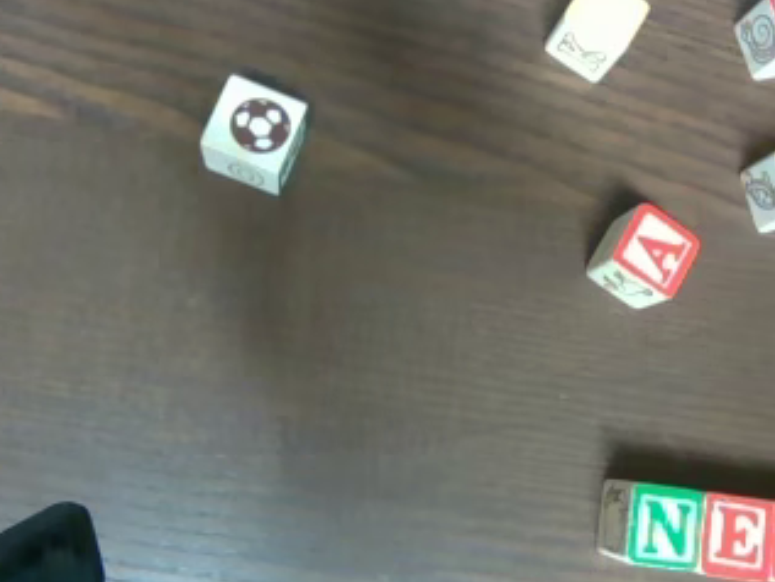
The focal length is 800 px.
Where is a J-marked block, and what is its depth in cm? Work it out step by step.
Position in the image: (649, 248)
Edge pixels: (619, 296), (671, 219)
Span in the image = √((671 - 619)² + (296 - 219)²) = 93 px
True span ≈ 3.8 cm
Distance = focal length · true span / span in the image = 800 · 3.8 / 93 = 32.7 cm
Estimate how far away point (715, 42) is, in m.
0.38
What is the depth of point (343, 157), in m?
0.33
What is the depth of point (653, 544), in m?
0.29
